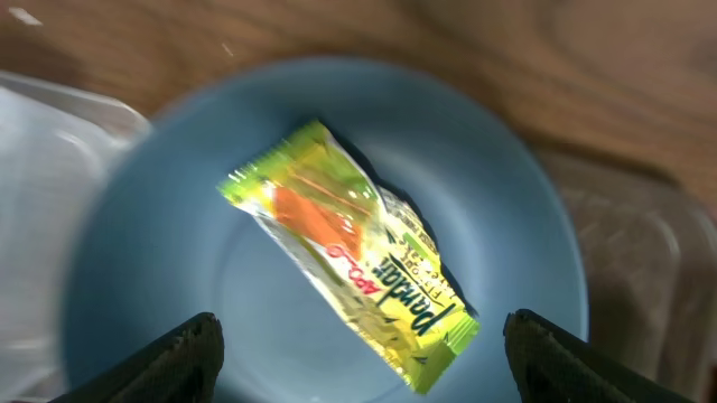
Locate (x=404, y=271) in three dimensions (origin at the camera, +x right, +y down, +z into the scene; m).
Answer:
(0.021, 0.033, 0.173)

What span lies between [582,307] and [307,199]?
125mm

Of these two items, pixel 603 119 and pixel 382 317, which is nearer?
pixel 382 317

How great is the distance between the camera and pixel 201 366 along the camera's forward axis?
3.31 inches

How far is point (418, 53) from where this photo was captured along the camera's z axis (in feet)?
0.64

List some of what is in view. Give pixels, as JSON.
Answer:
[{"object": "clear tub", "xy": [45, 168]}]

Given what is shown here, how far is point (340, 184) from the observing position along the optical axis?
0.17 meters

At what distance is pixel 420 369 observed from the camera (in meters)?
0.17

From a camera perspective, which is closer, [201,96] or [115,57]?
[201,96]

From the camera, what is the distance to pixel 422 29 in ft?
0.65

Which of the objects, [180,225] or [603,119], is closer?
[180,225]

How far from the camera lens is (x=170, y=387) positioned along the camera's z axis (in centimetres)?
7.2

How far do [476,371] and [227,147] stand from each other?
0.16m

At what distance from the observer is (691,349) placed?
20.9 cm

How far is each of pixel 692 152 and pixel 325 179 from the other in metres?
0.22

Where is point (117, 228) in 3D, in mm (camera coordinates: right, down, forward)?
(-96, 10, 142)

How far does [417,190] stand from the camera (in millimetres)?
187

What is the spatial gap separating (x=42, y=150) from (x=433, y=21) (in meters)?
0.21
